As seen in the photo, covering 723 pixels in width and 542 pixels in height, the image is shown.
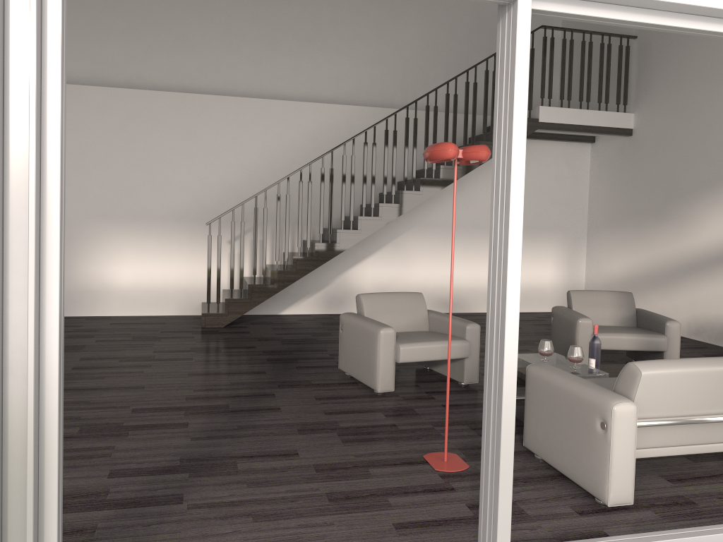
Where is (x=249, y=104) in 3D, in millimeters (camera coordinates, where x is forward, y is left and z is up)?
(8599, 1538, 1962)

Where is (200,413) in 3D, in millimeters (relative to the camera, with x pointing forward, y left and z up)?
(4319, 1109, -1149)

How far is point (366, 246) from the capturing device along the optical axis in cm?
910

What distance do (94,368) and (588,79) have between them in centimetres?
727

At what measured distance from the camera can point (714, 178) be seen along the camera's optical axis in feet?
24.7

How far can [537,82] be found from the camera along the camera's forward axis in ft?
35.3

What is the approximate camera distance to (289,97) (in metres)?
9.73

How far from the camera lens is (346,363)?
17.7ft

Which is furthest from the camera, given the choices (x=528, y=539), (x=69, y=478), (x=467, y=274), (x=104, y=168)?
(x=467, y=274)

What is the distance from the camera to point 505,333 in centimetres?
227

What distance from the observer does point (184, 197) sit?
845cm

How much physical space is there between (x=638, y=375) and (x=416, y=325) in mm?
2756

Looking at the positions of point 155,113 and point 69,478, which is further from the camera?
point 155,113

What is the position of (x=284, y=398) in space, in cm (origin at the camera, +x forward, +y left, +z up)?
(473, 58, -115)

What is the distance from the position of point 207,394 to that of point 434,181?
4558mm

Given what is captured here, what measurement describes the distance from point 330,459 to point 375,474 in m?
0.32

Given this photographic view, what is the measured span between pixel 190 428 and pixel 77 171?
5302mm

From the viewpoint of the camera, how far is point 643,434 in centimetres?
313

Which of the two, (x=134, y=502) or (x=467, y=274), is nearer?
(x=134, y=502)

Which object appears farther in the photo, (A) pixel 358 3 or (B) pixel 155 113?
(A) pixel 358 3

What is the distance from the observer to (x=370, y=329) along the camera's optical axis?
4.97 meters

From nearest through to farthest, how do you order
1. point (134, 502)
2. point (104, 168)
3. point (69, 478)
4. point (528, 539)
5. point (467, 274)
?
1. point (528, 539)
2. point (134, 502)
3. point (69, 478)
4. point (104, 168)
5. point (467, 274)

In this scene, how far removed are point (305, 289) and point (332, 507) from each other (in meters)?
6.02
